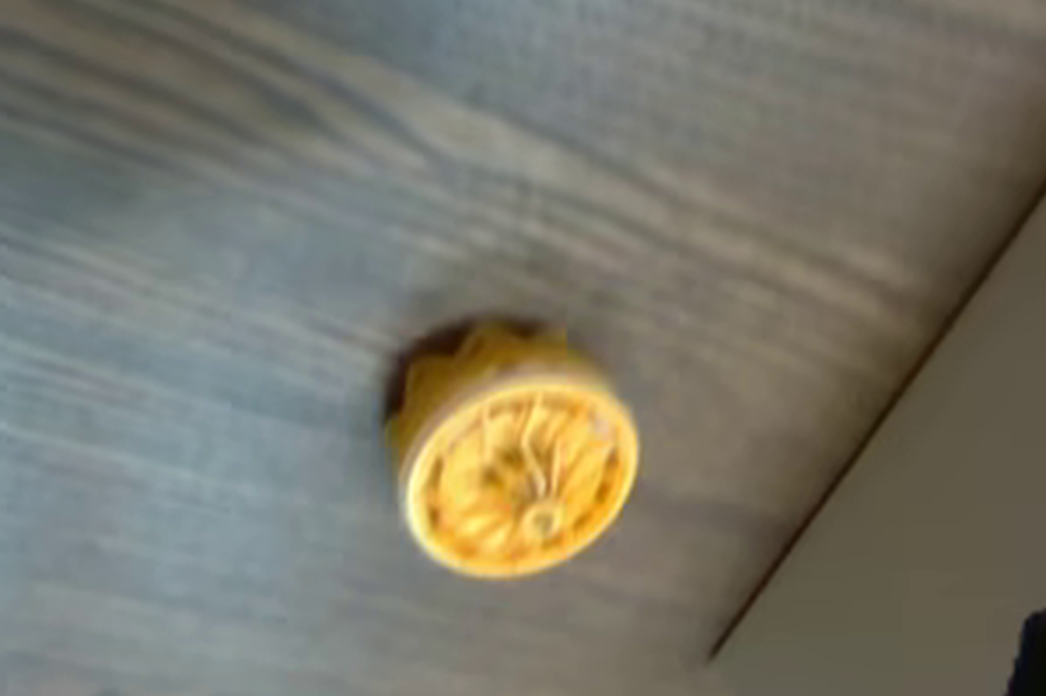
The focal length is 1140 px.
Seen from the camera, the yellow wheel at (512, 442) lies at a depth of 9 in.
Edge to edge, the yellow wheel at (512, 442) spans 2 in.
